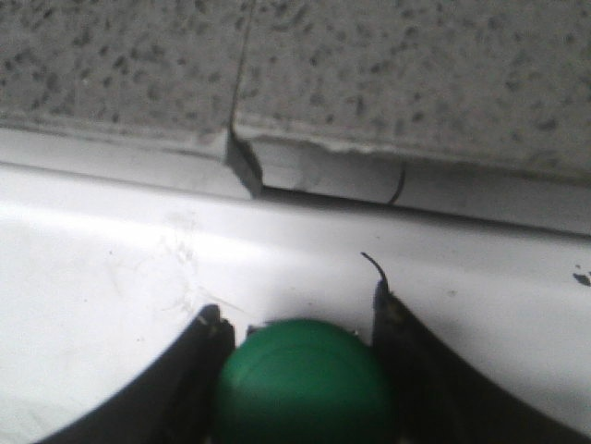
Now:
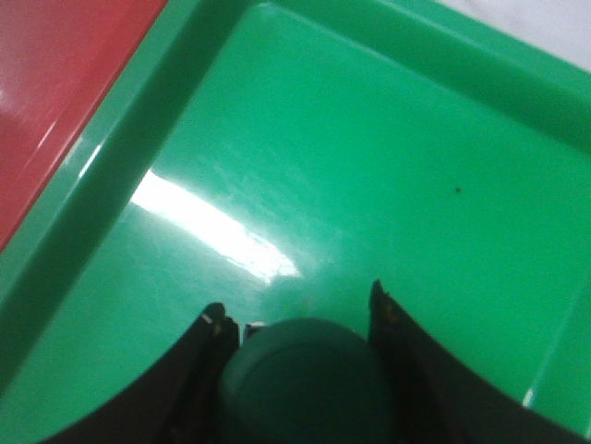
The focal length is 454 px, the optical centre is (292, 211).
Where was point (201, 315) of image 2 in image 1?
on the gripper
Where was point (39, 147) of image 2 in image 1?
out of view
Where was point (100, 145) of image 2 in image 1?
out of view
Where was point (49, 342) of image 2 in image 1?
out of view
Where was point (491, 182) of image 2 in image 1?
out of view
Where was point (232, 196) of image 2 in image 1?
out of view
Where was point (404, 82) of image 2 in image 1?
out of view
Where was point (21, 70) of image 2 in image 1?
out of view
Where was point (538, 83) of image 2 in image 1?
out of view
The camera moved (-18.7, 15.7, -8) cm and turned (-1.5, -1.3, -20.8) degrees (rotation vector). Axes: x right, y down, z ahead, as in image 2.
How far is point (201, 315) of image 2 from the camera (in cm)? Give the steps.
Same point in image 1: it moves with the camera, so can't triangulate
Estimated depth ≈ 10.5 cm
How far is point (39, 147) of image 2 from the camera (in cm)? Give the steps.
Same point in image 1: out of view, so can't triangulate
Estimated depth ≈ 21.7 cm
